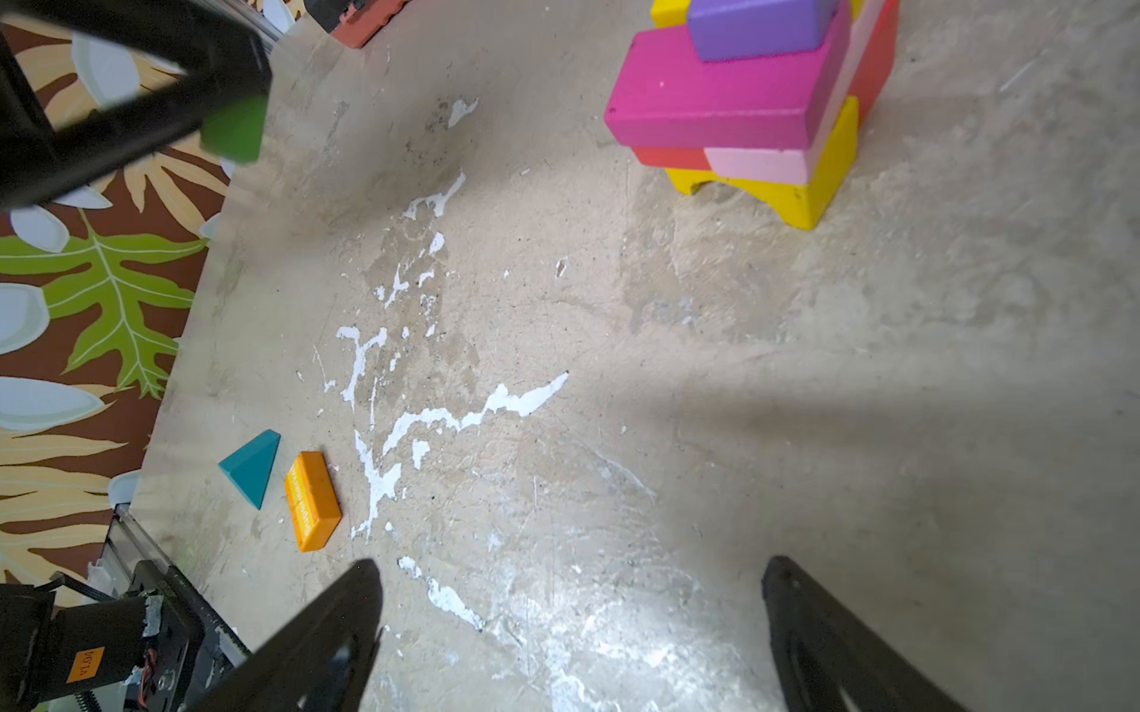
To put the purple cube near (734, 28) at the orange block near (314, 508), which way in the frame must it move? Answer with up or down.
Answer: down
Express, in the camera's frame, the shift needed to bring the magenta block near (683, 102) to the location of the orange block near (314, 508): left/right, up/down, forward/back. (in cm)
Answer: left 19.5; down 15.9; forward 14.5
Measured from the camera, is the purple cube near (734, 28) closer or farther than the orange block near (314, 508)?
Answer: closer
